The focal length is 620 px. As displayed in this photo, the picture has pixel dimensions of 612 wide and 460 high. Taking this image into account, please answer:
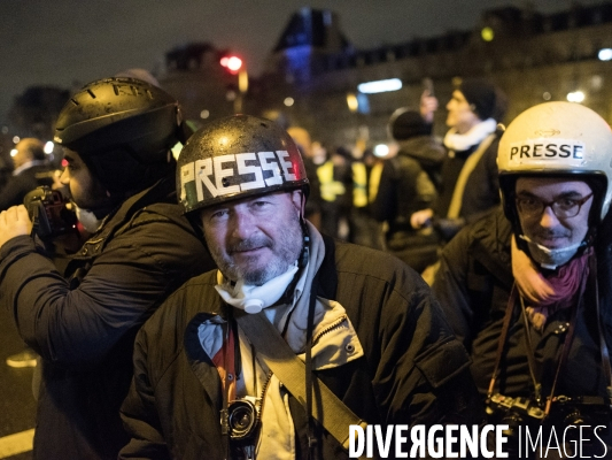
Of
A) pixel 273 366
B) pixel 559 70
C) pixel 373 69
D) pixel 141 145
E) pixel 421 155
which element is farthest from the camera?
pixel 373 69

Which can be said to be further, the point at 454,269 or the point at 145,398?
the point at 454,269

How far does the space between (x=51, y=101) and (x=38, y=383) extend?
914 cm

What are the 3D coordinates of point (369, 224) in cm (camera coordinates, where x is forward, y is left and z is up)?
(983, -100, 8)

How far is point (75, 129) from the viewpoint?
2.30 m

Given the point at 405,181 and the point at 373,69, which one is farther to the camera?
the point at 373,69

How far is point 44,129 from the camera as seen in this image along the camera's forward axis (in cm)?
896

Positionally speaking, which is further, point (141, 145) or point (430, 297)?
point (141, 145)

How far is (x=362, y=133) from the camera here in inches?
2379

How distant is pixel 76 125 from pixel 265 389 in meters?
1.21

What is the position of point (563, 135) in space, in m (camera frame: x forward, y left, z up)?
(2.40, -0.99, 0.36)

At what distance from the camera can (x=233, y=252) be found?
6.17ft

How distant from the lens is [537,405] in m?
2.37

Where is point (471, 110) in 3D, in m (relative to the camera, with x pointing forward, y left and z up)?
(4.69, -1.24, 0.89)

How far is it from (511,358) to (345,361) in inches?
39.0

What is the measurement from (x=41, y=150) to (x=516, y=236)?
5.56 metres

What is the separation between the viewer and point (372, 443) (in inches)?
70.7

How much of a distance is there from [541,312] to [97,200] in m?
1.78

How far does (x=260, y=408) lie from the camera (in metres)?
1.84

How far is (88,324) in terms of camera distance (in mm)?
2038

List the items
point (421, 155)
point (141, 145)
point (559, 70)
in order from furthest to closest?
1. point (559, 70)
2. point (421, 155)
3. point (141, 145)

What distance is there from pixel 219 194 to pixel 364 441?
83 centimetres

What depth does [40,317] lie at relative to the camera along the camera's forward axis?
79.7 inches
